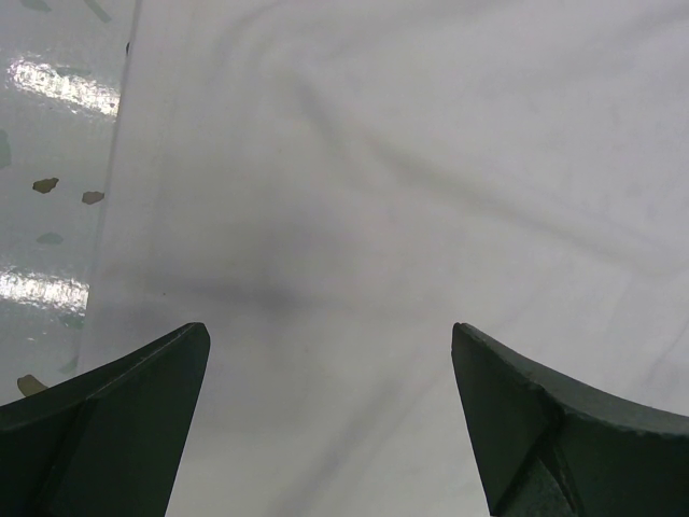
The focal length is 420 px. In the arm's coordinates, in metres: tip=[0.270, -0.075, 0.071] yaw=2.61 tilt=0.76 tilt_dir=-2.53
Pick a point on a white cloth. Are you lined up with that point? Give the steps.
White cloth: pixel (348, 178)
Where the gripper would land if lowered vertically: (285, 292)
Error right in the picture ≈ 0.032 m
Error up in the picture ≈ 0.056 m
Picture right, in the arm's axes = (cos(yaw), sin(yaw)) = (cos(2.61), sin(2.61)) = (-0.862, 0.507)
Picture up, in the arm's axes = (-sin(yaw), cos(yaw)) = (-0.507, -0.862)
Move = error right * picture right + error up * picture up = 0.032 * (-0.862, 0.507) + 0.056 * (-0.507, -0.862) = (-0.056, -0.032) m
Target = tip + move = (0.270, -0.075) + (-0.056, -0.032) = (0.214, -0.107) m
Length of the move = sqrt((-0.056)^2 + (-0.032)^2) = 0.064 m
Lined up (within 0.02 m)? 0.064 >= 0.02, so no
